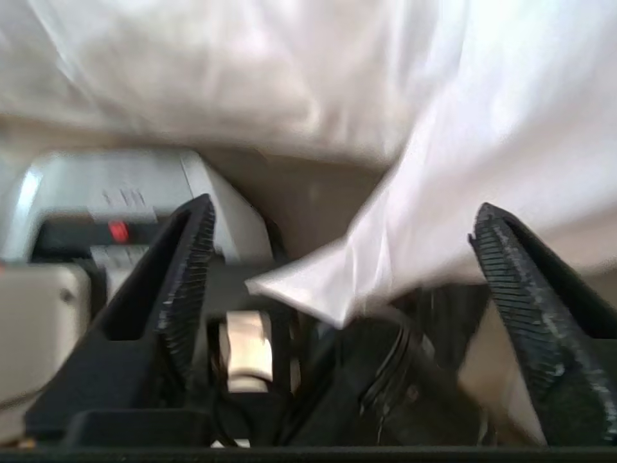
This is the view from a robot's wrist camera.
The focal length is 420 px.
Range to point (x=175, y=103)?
37 cm.
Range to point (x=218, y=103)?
36 cm.
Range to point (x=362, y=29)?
29 cm.
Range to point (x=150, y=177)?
63 cm.
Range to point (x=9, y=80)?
39 cm.
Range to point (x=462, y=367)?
86 cm.
